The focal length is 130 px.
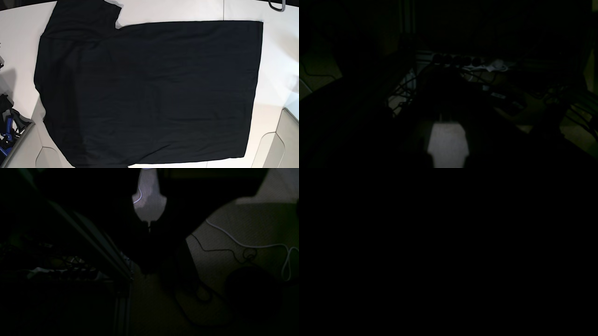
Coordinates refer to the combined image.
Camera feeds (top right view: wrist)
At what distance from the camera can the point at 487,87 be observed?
88.8cm

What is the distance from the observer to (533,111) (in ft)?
3.229
